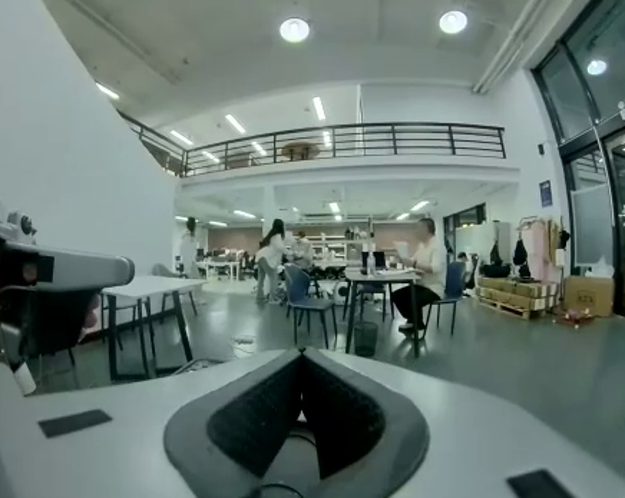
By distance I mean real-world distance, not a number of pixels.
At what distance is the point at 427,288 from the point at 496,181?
132.42 inches

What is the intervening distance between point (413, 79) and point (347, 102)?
2.236 m

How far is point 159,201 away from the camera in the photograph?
2605mm

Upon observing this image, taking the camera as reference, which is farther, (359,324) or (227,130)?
(227,130)

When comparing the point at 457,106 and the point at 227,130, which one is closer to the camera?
the point at 457,106

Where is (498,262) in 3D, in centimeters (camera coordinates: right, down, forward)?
(379.7, 29.2, 371.2)

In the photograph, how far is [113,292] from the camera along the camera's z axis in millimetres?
900

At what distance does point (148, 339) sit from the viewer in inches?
73.88

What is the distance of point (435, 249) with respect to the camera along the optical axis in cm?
204.9

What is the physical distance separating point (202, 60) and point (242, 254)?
5.846 m

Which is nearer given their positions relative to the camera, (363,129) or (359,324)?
(359,324)

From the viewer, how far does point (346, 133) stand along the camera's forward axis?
425.1 cm

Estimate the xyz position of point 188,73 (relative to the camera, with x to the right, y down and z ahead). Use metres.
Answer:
(-3.247, -4.683, 4.282)

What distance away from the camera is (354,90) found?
514.0 centimetres

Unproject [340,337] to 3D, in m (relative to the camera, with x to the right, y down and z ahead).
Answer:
(0.313, 0.975, 2.306)

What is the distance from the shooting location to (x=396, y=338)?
2.201 metres

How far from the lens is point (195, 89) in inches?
177.83

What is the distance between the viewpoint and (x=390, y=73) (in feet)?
12.825

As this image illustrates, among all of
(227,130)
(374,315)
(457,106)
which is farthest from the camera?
(227,130)

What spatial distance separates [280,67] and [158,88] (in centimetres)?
367.0

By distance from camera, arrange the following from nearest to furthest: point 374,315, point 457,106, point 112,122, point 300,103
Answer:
1. point 112,122
2. point 374,315
3. point 457,106
4. point 300,103

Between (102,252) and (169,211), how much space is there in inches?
50.71

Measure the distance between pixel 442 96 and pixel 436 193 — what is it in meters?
2.295
